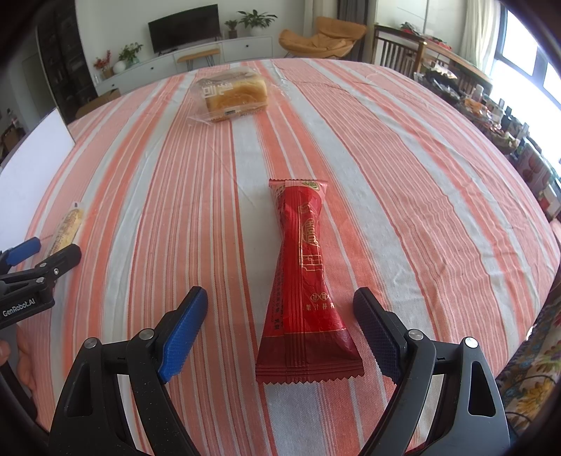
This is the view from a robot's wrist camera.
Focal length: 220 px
(1) Not the pixel distance, the real one: how far is pixel (x=404, y=184) from the red twisted snack packet at pixel (x=304, y=281) in cm?
Solution: 14.7 centimetres
(2) Which one is more in the foreground, pixel (x=404, y=184) or the red twisted snack packet at pixel (x=304, y=281)?
Solution: the red twisted snack packet at pixel (x=304, y=281)
(3) For pixel (x=262, y=99) and pixel (x=169, y=295), whose distance to the camera is larger?
Solution: pixel (x=262, y=99)
(4) Estimate the camera's range to pixel (x=344, y=382). (Unit: cm)
Solution: 9.2 centimetres
(5) Camera distance of pixel (x=168, y=225) in cm?
Solution: 15.1 centimetres
(6) Can you see whether pixel (x=128, y=288) or pixel (x=120, y=93) is farther from the camera?
Solution: pixel (x=120, y=93)
